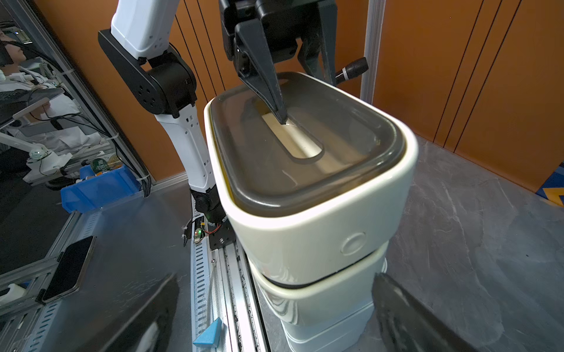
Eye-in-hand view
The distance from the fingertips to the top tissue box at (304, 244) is 0.023 m.
